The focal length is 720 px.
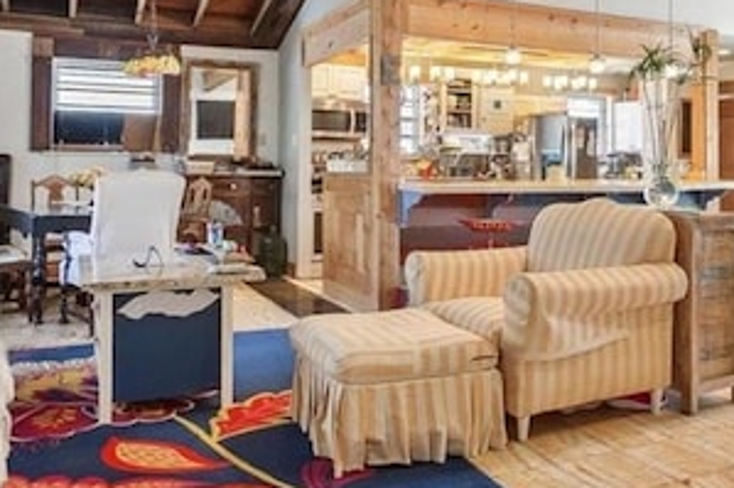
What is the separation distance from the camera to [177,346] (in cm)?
357

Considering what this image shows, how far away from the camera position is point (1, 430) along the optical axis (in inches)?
105

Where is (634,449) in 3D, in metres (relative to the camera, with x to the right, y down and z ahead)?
(1.16, 0.88, 3.11)

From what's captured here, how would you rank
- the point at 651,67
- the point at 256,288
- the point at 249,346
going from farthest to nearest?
the point at 256,288 > the point at 249,346 > the point at 651,67

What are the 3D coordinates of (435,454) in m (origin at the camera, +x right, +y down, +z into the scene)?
(0.29, 0.84, 2.99)

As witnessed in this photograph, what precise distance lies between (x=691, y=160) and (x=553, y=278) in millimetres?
5409

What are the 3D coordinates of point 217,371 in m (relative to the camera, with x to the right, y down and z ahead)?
(-0.72, 0.61, 3.65)

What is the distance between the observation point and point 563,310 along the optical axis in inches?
120

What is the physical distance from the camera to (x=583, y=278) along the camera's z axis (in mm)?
3131

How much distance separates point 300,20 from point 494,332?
5.65 meters

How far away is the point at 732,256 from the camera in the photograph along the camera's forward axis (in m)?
3.60

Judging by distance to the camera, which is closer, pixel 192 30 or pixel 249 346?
pixel 249 346

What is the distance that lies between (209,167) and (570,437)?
19.9 feet

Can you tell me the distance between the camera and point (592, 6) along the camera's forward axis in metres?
6.64

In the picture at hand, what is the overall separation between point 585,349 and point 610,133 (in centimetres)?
643

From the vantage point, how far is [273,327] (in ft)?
18.0

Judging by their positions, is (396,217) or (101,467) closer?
(101,467)

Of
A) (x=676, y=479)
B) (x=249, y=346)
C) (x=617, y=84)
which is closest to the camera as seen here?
(x=676, y=479)

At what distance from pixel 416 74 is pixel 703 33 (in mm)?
3187

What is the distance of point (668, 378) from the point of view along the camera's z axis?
11.5 feet

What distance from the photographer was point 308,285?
7536 mm

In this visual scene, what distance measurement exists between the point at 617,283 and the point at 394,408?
1.15m

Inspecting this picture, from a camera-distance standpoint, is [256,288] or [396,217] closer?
[396,217]
